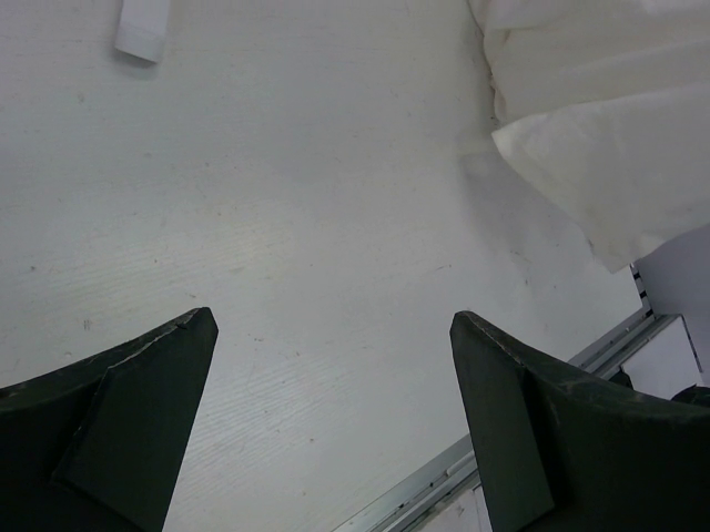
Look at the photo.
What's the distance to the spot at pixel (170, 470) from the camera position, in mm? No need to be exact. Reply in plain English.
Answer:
The z-distance from the camera to the spot at pixel (170, 470) is 117 mm.
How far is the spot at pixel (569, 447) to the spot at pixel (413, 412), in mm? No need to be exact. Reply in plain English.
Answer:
The estimated distance from the spot at pixel (413, 412) to the spot at pixel (569, 447) is 328 mm.
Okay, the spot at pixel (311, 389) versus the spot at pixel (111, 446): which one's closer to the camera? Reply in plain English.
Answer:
Depth-wise, of the spot at pixel (311, 389) and the spot at pixel (111, 446), the nearer is the spot at pixel (111, 446).
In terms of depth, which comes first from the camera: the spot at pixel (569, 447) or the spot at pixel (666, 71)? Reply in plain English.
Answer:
Depth-wise, of the spot at pixel (569, 447) and the spot at pixel (666, 71), the nearer is the spot at pixel (569, 447).
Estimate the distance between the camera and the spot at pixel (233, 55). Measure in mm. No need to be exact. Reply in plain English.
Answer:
The depth of the spot at pixel (233, 55) is 352 mm.
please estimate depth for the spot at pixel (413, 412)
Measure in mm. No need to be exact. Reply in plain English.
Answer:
The scene depth at the spot at pixel (413, 412) is 382 mm.
